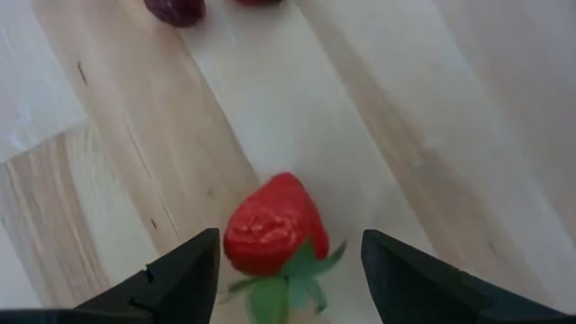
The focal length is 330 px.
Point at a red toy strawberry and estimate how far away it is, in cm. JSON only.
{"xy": [276, 241], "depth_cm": 10.3}
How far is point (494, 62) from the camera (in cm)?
12.4
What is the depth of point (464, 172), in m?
0.12
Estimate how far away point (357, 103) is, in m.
0.12
